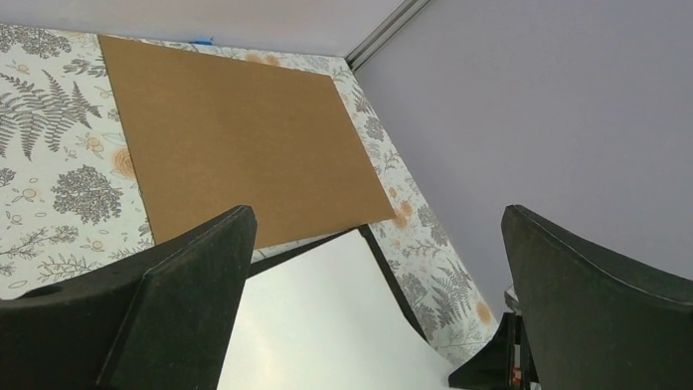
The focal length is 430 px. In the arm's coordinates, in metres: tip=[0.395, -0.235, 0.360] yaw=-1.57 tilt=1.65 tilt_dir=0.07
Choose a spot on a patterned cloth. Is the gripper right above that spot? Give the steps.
Patterned cloth: at (55, 218)
Where the gripper would land: below the picture
Gap right in the picture: about -0.091 m
Gap up in the picture: about 0.144 m
Picture right, in the arm's axes = (cos(yaw), sin(yaw)) = (cos(-1.57), sin(-1.57)) = (0.001, -1.000)
Picture up, in the arm's axes = (-sin(yaw), cos(yaw)) = (1.000, 0.001)
Move = gap right * picture right + gap up * picture up = -0.091 * (0.001, -1.000) + 0.144 * (1.000, 0.001) = (0.144, 0.091) m
Target = tip + move = (0.395, -0.235) + (0.144, 0.091) = (0.539, -0.144) m
Length of the move = sqrt(0.144^2 + 0.091^2) = 0.170 m
Lined up (within 0.02 m)? 0.170 >= 0.02, so no
